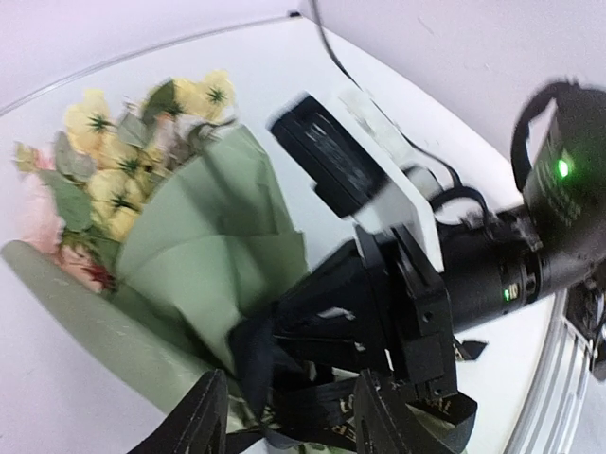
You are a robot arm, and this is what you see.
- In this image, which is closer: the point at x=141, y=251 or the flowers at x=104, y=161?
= point at x=141, y=251
